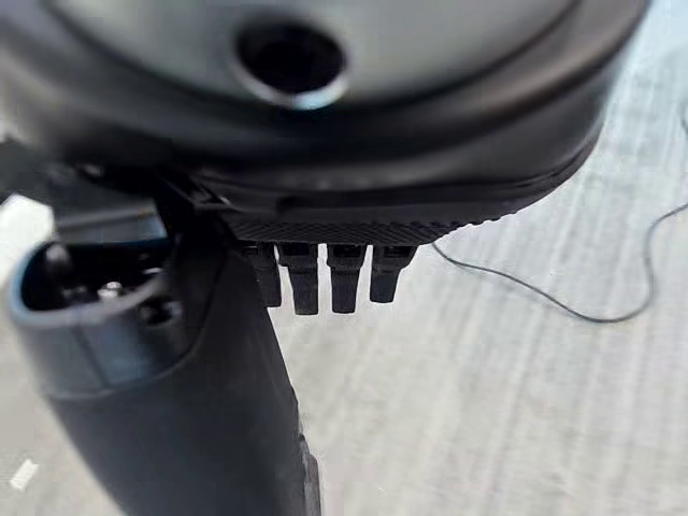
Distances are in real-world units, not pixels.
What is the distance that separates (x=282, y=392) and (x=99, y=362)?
3.7 centimetres

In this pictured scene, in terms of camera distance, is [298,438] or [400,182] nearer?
[400,182]

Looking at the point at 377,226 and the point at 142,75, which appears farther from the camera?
the point at 377,226

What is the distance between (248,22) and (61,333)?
48mm

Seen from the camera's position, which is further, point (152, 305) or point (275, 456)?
point (275, 456)

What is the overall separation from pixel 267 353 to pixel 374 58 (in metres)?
0.055

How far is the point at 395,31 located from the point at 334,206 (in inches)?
1.15

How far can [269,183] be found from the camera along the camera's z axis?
54mm

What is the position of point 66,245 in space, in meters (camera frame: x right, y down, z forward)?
(-0.041, -0.004, 0.048)

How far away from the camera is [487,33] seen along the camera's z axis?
43mm

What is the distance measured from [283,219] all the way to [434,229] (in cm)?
3.7

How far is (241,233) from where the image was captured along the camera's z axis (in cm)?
7.2

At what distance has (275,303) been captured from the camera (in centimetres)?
13.8

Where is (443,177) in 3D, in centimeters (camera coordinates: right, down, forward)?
(1.8, -1.6, 5.7)

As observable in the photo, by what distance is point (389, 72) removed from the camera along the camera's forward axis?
0.044m

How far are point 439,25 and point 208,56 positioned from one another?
3.0 centimetres

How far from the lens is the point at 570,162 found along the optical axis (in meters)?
0.063

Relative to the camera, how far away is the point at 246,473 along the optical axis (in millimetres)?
65

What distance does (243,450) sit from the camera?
2.48 inches

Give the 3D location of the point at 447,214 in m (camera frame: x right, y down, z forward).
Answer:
(0.023, -0.012, 0.070)

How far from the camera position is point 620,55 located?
51mm
